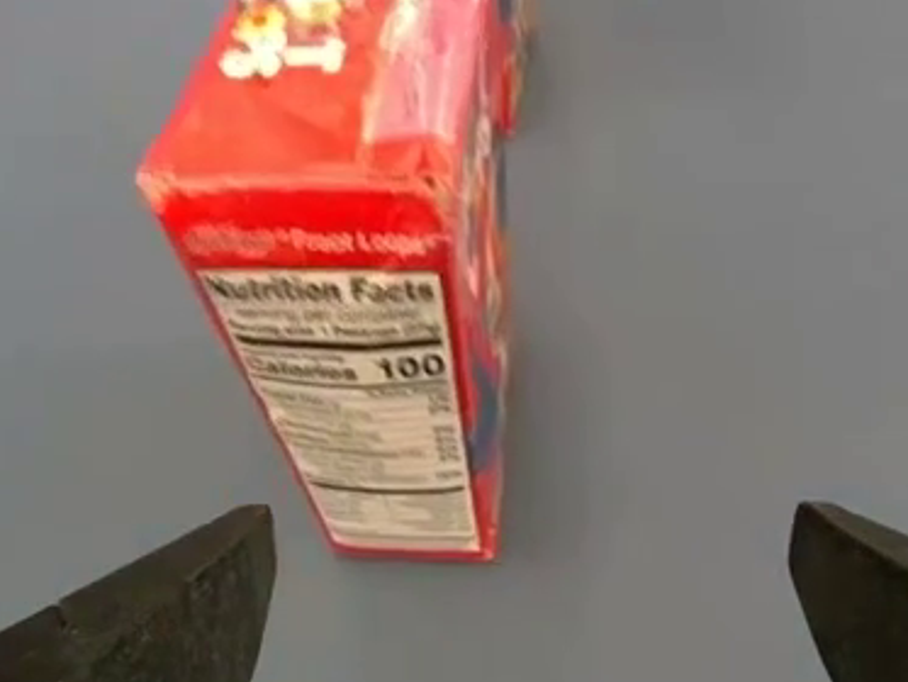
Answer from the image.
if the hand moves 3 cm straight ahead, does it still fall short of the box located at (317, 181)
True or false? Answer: false
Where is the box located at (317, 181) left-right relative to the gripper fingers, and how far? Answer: left by 3.1 cm
